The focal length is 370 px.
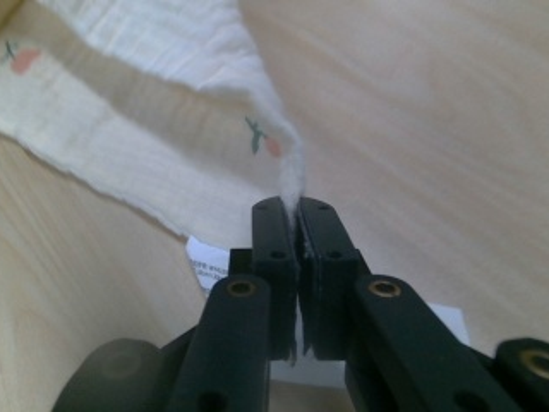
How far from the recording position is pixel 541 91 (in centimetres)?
14.2

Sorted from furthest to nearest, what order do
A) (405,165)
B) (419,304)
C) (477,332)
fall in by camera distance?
(405,165)
(477,332)
(419,304)

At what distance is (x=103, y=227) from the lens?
134mm

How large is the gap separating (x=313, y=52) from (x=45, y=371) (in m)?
0.16

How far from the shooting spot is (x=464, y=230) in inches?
4.76

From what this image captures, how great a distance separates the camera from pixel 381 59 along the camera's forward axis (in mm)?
157

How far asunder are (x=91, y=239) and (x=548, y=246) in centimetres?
15.0

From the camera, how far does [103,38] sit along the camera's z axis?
16.7 cm

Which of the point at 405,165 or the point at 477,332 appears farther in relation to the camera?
the point at 405,165

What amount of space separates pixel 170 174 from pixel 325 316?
0.08m

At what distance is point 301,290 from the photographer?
8.5cm

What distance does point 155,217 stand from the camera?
126 mm

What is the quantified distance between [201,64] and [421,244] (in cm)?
10.7

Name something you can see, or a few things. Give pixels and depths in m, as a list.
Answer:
- white label [206,265]: 0.113 m

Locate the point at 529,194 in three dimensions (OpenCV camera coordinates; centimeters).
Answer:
(8.3, -0.4, 12.5)

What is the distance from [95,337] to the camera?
4.56 inches

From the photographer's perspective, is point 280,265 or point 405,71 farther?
point 405,71

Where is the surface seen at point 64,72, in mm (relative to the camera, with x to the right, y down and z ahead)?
(-98, -62, 167)
